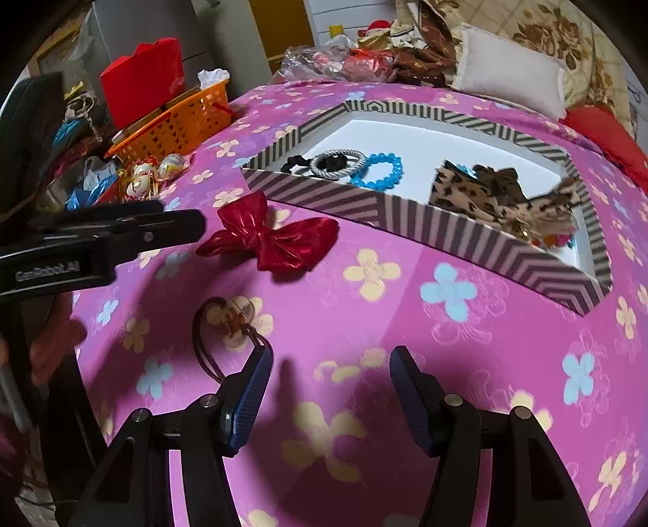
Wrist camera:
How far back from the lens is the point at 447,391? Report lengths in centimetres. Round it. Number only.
11
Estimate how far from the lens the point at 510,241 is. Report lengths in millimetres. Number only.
116
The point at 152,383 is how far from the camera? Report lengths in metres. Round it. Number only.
0.15
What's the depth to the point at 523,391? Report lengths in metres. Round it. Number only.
0.10
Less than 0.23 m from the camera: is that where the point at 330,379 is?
yes
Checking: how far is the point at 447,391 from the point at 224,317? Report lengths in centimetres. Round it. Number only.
15
